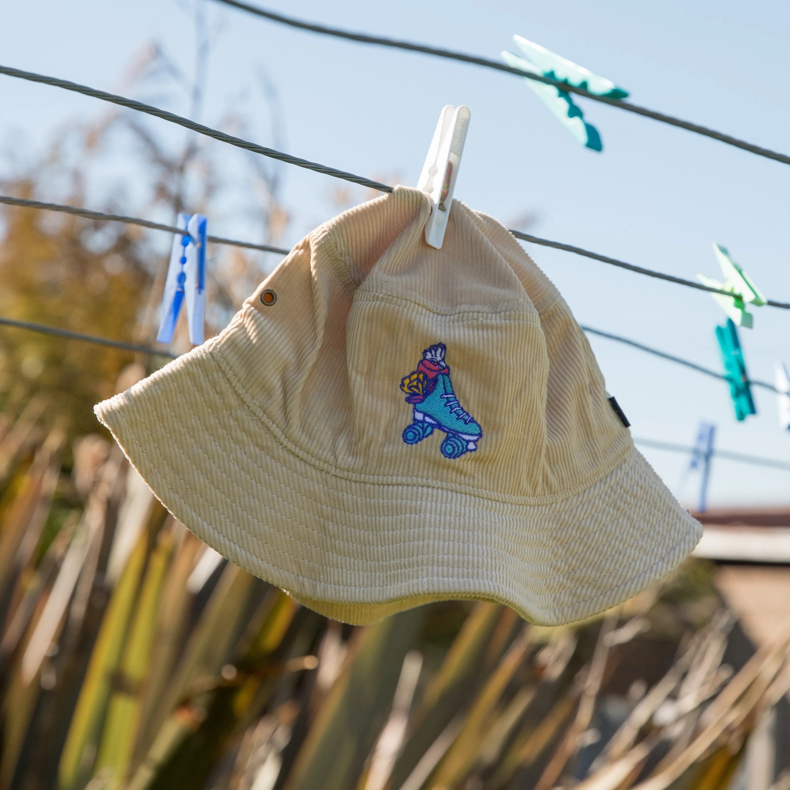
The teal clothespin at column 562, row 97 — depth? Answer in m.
0.668
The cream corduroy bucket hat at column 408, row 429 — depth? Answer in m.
0.627
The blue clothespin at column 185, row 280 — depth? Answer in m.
0.719
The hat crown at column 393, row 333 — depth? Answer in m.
0.638
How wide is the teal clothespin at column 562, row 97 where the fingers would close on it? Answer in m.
0.028
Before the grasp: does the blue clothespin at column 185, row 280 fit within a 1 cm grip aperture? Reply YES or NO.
NO.
